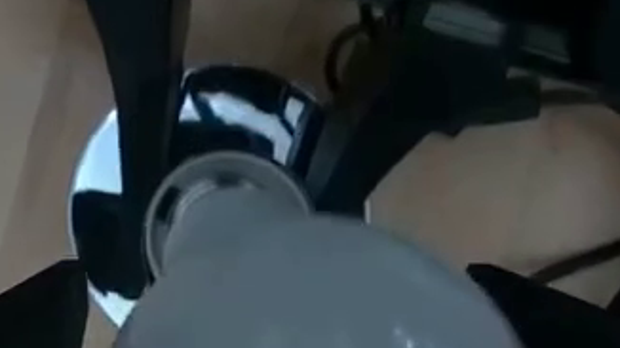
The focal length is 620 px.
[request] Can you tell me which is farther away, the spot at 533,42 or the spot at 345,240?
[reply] The spot at 533,42.
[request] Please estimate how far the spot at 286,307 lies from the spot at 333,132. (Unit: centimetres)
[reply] About 10cm.
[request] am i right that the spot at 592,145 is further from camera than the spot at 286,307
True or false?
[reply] True.
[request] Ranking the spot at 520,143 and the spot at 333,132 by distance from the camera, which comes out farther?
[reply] The spot at 520,143.
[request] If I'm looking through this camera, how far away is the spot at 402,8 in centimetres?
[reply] About 14cm.
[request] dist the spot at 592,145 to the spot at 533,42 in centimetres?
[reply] About 11cm.
